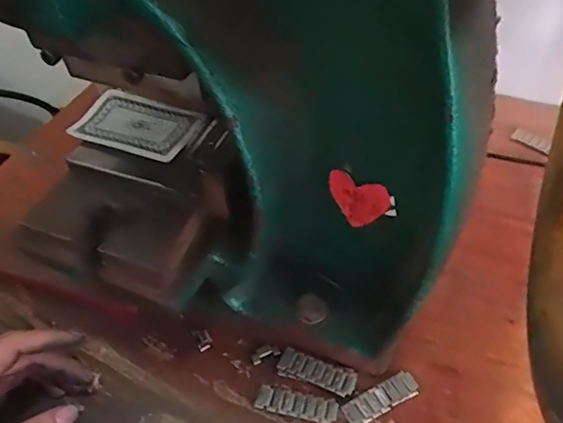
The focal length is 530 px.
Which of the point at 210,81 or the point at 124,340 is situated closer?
the point at 210,81

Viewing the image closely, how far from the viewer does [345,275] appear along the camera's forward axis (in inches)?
14.79

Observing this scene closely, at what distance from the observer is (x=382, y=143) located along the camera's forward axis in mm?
333

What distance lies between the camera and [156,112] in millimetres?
386

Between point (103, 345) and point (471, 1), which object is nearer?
point (471, 1)

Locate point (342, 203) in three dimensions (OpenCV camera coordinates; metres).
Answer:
(0.039, -0.005, 0.339)

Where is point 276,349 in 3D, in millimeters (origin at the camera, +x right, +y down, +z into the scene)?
(-4, 99, 377)

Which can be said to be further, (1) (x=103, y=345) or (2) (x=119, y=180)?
(1) (x=103, y=345)

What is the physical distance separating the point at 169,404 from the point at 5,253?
19.7 cm

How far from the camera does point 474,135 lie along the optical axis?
263mm

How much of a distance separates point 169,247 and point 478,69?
208mm

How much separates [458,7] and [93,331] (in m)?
0.35

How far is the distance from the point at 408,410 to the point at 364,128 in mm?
187

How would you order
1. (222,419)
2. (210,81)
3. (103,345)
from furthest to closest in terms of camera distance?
1. (103,345)
2. (222,419)
3. (210,81)

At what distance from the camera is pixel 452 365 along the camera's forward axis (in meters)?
0.37

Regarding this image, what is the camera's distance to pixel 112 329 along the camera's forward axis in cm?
40.9

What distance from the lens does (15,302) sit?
0.42 meters

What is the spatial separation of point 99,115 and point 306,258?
18.4 centimetres

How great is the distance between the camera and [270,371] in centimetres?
37.0

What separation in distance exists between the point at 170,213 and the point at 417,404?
0.21 meters

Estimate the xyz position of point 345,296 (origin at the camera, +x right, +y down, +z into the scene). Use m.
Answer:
(0.046, 0.061, 0.380)

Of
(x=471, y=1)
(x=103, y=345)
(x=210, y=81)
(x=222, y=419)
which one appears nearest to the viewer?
(x=471, y=1)

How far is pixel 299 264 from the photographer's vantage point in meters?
0.37
